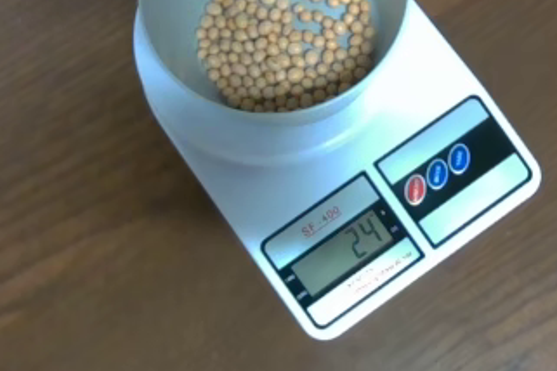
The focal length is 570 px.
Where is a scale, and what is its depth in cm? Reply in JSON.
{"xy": [356, 184], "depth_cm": 29.6}
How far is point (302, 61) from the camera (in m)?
0.276
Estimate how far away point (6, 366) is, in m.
0.305
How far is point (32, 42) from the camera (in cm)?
33.3
